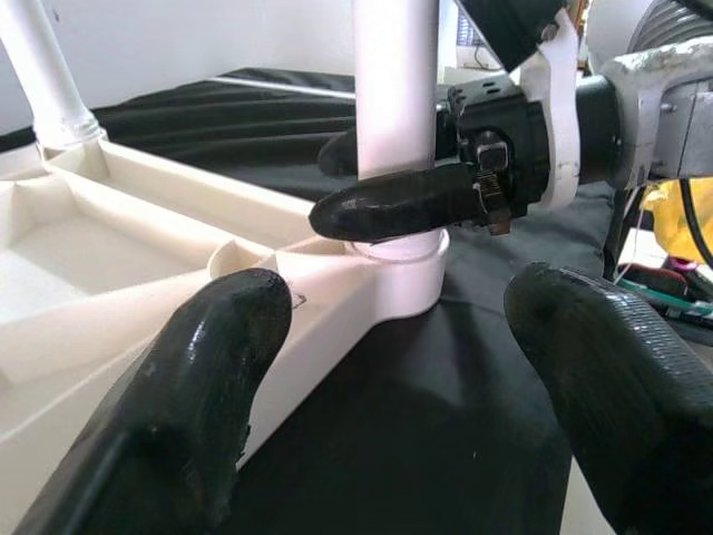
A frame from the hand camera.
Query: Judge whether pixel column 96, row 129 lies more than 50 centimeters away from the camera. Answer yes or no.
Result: no
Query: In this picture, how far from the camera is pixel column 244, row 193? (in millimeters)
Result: Estimated at 292 millimeters.
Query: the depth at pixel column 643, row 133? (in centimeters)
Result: Close to 18.1 centimeters.
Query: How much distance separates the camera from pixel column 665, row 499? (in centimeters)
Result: Estimated at 6.0 centimeters.
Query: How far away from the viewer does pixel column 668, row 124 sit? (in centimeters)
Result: I'd estimate 18.1 centimeters.
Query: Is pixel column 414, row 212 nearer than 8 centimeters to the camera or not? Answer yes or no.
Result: no
